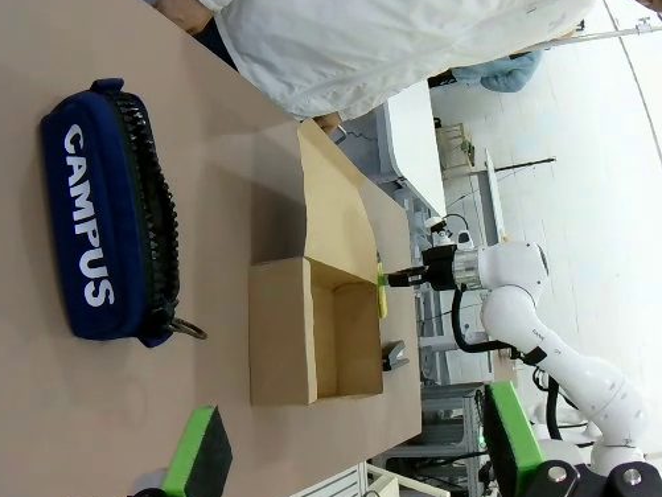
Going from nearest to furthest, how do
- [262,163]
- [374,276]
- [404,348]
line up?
[262,163]
[374,276]
[404,348]

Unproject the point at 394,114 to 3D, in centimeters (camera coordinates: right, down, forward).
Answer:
(18.1, -38.9, 134.6)

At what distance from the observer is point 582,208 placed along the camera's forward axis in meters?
3.885

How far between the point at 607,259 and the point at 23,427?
428.0 cm

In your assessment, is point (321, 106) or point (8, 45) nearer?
point (8, 45)

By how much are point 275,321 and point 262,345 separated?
3.5 centimetres

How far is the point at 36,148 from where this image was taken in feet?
1.173

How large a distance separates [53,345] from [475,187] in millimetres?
4132

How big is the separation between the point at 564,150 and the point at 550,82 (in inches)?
30.06

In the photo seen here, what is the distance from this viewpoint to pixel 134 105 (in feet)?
1.165

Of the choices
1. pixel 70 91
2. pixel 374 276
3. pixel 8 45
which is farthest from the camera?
pixel 374 276

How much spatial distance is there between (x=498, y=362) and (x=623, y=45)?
3.665 metres

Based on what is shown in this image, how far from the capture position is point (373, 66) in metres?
0.747

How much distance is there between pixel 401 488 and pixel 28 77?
160.3 cm

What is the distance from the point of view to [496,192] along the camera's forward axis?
345.7 cm

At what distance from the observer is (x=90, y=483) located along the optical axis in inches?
13.70

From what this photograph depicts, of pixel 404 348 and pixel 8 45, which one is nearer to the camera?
pixel 8 45

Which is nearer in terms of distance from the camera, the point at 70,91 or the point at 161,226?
the point at 161,226

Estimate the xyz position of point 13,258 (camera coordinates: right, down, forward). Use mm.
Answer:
(-255, 5, 328)

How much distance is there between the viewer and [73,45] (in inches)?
15.69

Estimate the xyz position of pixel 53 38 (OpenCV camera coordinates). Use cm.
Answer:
(-26.7, -20.3, 37.7)

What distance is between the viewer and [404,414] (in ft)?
3.467

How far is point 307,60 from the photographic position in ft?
2.434
